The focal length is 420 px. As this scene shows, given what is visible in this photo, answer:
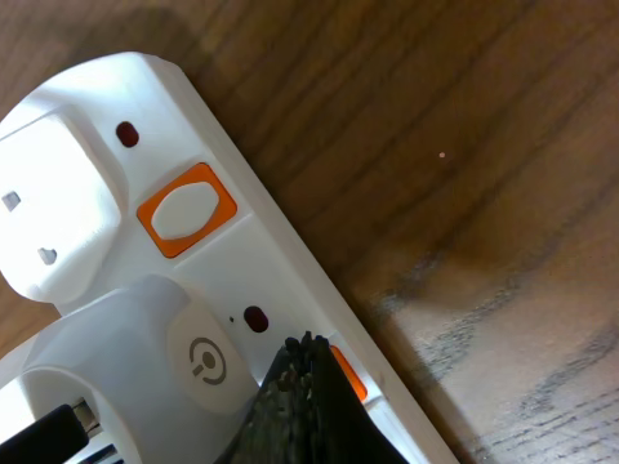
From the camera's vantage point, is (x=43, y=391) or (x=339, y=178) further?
(x=339, y=178)

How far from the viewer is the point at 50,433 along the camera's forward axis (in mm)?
67

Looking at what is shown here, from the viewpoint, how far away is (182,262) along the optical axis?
0.103m

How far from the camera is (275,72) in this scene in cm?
11.3

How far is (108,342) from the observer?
0.075 m

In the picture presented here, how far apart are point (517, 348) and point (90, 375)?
100 mm

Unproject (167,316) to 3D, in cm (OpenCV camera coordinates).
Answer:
(-2.8, 1.6, 7.9)

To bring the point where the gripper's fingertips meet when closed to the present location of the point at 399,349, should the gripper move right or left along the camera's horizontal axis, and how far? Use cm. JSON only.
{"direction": "right", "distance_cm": 3.1}

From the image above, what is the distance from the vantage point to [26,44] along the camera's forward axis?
13.3 centimetres

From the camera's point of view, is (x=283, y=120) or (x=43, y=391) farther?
(x=283, y=120)

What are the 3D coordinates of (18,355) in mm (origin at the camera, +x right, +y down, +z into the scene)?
(-62, 26, 84)

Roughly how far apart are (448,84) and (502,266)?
0.154 feet

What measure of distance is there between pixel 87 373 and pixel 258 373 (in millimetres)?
41

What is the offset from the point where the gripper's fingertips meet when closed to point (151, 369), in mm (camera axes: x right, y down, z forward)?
(-22, -10, -21)

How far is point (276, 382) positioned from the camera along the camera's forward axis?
0.262ft

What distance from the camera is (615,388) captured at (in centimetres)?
10.6

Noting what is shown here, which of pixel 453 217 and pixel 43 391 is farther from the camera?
pixel 453 217

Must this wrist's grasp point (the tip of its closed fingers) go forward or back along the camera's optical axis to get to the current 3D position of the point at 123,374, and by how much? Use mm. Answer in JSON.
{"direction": "back", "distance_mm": 22}

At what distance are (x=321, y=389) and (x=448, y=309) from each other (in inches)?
2.13

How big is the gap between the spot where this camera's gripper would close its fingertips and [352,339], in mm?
22

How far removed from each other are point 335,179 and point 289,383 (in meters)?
0.056

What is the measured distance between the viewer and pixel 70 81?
103 millimetres

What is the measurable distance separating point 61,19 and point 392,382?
0.149 m

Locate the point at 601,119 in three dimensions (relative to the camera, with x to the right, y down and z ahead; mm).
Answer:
(65, -25, 97)

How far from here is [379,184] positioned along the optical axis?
0.366ft
